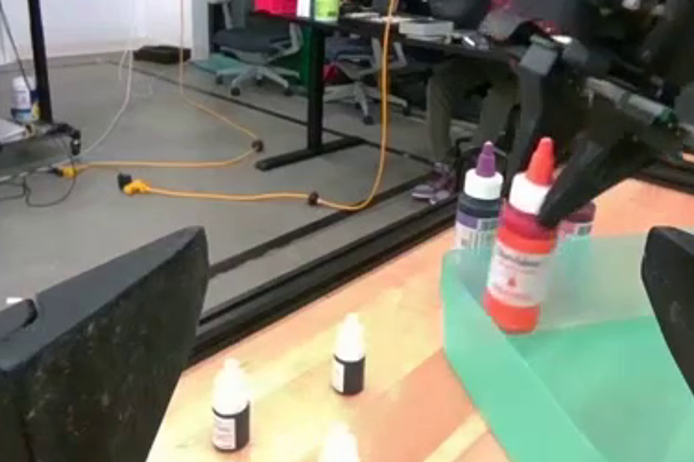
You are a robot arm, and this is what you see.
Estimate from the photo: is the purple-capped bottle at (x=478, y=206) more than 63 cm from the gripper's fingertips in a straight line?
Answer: no
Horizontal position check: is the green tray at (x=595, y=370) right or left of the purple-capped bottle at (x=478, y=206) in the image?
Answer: right
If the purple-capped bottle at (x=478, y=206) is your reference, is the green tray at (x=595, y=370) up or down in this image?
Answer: down
